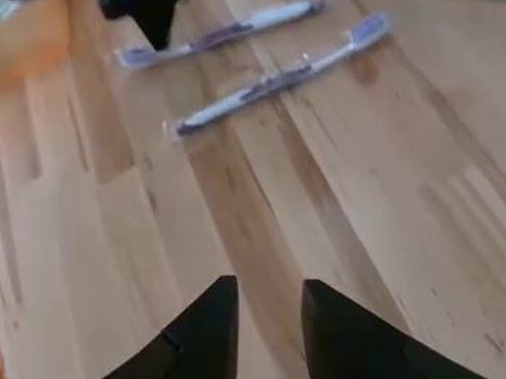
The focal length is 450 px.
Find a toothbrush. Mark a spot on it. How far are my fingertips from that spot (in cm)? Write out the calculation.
Where the fingertips would meet: pixel (274, 307), depth ≈ 11.0 cm
Toothbrush: pixel (365, 34), depth ≈ 36.0 cm
Forward = object depth − fingertip depth = 36.0 − 11.0 = 25.0 cm
Right of the fingertips ≈ 9.7 cm
Down from the fingertips ≈ -17.5 cm
Total distance = √(forward² + right² + down²) = √(25.0² + 9.7² + (-17.5)²) = 32.0 cm
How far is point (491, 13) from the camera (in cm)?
33.1
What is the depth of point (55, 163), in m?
0.431
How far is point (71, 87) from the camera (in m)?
0.462
